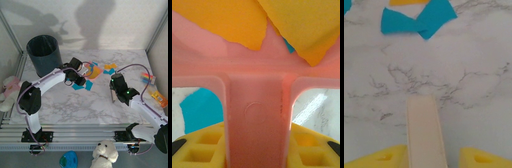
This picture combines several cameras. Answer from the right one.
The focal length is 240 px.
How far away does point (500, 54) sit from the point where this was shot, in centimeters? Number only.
30.0
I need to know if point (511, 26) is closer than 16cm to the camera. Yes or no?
No
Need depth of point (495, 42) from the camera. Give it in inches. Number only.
12.1
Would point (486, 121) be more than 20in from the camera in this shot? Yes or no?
No
